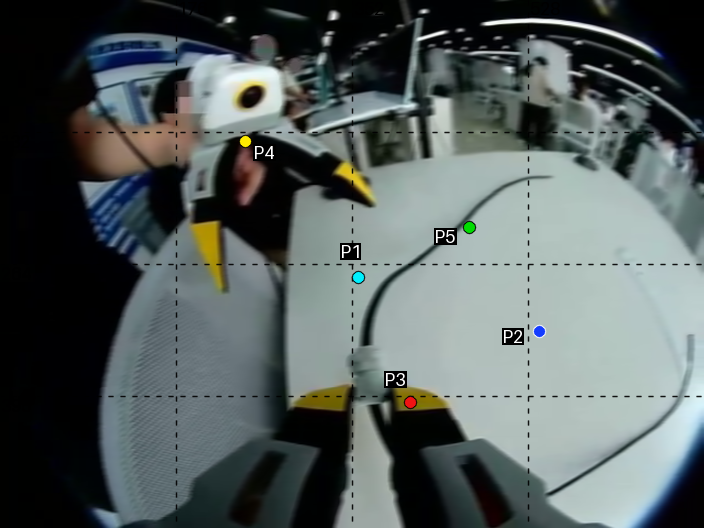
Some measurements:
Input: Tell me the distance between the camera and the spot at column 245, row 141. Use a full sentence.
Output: The distance between the lens and the spot at column 245, row 141 is 17.4 cm.
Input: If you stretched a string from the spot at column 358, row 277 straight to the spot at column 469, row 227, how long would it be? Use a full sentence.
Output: The distance separating the spot at column 358, row 277 and the spot at column 469, row 227 is roughly 19.5 cm.
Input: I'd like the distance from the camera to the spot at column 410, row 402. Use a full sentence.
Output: The spot at column 410, row 402 is at a depth of 8.6 cm.
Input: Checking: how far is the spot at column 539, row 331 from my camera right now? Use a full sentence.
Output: The depth of the spot at column 539, row 331 is 20.4 cm.
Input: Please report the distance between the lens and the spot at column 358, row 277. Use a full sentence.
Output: The spot at column 358, row 277 sits 31.2 cm from the camera.
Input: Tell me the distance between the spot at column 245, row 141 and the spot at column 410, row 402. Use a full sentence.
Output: Between the spot at column 245, row 141 and the spot at column 410, row 402, the distance is 23.9 cm.
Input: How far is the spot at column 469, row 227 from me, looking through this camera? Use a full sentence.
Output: In this image, the depth of the spot at column 469, row 227 is roughly 33.8 cm.
